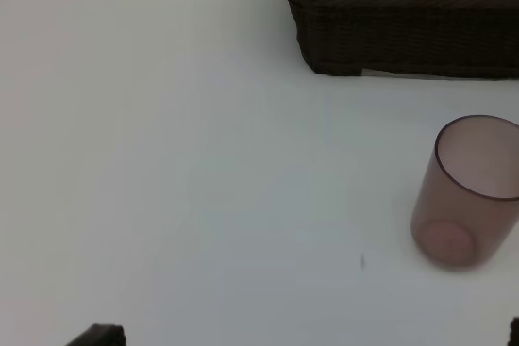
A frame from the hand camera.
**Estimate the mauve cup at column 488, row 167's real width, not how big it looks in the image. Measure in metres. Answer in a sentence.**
Measured across, the mauve cup at column 488, row 167 comes to 0.068 metres.

